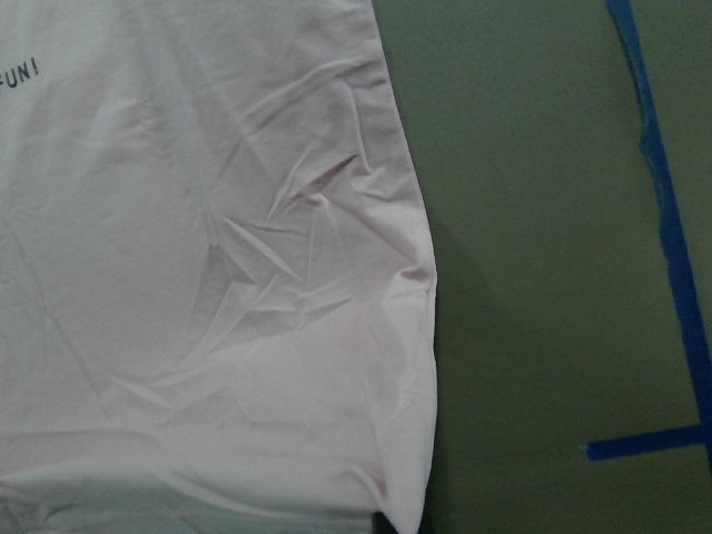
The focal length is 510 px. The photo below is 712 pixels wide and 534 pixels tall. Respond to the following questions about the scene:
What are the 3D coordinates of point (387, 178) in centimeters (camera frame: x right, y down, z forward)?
(1.6, -4.5, 26.6)

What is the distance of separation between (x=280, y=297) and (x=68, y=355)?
0.153 m

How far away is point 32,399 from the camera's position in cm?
33.5

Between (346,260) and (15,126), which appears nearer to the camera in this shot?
(346,260)

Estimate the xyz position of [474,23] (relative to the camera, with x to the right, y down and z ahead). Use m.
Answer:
(0.056, -0.115, 0.244)

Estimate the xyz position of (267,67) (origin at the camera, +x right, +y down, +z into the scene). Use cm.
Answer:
(-4.7, -10.3, 26.8)

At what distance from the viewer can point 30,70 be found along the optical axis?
0.296 metres

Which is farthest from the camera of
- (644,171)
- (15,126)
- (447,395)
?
(15,126)

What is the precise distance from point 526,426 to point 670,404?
71 millimetres

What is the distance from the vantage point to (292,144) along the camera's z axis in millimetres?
273

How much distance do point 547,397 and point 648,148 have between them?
133 millimetres

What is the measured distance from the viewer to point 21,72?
29.7cm

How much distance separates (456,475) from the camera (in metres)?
0.291

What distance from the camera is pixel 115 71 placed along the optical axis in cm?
28.6

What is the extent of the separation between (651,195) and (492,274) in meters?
0.082

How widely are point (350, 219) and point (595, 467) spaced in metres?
0.186

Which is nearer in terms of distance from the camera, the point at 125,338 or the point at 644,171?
the point at 644,171

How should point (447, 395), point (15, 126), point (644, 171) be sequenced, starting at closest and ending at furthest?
point (644, 171) < point (447, 395) < point (15, 126)

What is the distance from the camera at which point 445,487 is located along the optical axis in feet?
0.965

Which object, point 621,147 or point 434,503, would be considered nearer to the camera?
point 621,147

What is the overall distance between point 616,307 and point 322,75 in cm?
18.9

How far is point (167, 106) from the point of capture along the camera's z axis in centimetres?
28.4

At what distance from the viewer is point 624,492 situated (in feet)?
0.894
